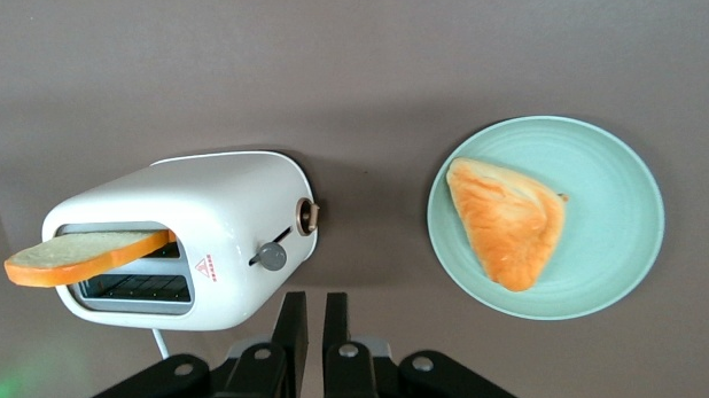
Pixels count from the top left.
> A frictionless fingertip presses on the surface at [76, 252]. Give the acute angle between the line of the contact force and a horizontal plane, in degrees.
1°
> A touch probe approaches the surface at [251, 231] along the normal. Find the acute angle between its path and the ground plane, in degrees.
7°
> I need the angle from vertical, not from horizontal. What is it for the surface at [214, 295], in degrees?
89°
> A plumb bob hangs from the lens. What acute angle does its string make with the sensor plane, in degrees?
64°
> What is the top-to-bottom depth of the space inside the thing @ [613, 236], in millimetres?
13 mm
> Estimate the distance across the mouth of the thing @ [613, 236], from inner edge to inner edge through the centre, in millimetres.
192 mm
